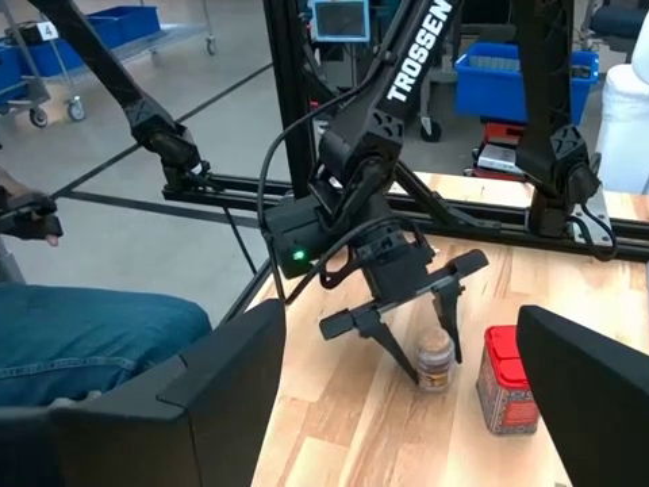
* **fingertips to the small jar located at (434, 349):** 33.8 centimetres
